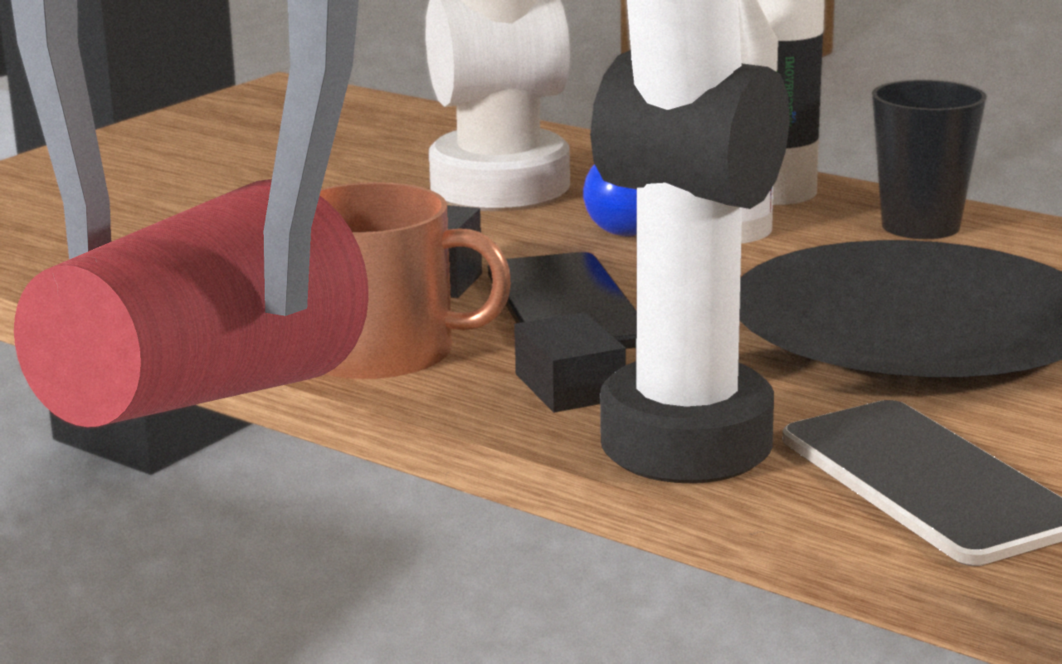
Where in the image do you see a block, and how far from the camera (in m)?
[566, 359], 1.007 m

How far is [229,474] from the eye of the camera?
262.1 centimetres

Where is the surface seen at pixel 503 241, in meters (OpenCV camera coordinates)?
(-0.018, -0.060, 1.266)

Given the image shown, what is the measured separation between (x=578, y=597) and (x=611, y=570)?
0.248 ft

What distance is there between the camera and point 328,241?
0.638m

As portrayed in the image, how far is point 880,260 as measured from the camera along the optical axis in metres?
1.188

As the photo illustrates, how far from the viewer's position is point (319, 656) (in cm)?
218.9

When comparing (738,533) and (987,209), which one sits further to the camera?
(987,209)

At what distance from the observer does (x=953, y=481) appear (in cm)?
91.6

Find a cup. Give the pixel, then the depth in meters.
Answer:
(186, 314), 0.582 meters

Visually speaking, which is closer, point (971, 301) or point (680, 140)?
point (680, 140)

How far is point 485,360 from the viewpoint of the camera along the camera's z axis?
1.082 meters

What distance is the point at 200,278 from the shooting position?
591 millimetres

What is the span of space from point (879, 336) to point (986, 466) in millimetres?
177

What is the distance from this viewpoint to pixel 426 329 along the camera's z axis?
1065 millimetres

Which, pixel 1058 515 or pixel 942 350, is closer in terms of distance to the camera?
pixel 1058 515

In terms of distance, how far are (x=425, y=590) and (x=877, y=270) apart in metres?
1.242

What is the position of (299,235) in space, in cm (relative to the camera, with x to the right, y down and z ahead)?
(-7.1, -3.0, 59.4)

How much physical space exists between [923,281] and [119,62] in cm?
148.7
